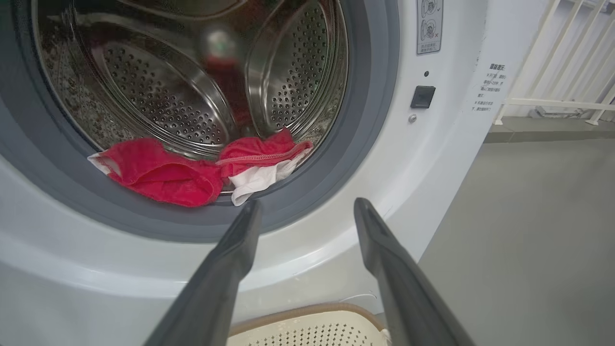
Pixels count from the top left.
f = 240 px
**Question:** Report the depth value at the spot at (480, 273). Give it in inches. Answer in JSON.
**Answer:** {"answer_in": 26.1}

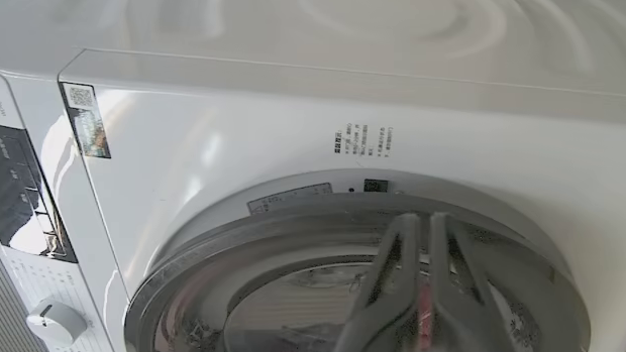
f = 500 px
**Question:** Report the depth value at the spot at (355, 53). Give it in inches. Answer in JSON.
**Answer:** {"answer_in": 18.4}

